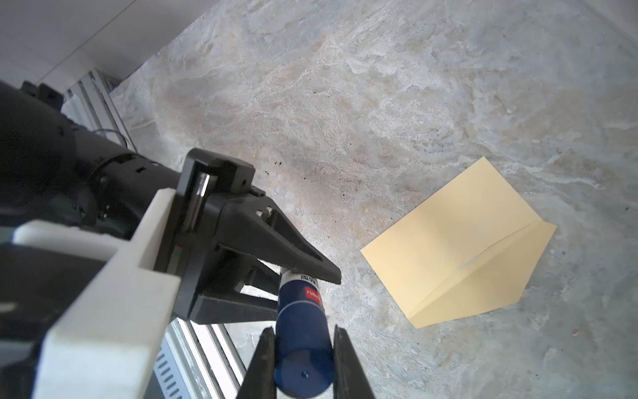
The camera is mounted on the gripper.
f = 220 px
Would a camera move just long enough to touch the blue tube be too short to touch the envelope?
yes
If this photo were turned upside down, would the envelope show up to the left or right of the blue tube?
left
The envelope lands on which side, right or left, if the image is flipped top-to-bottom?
right
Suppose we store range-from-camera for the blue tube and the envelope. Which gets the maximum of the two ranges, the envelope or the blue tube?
the envelope
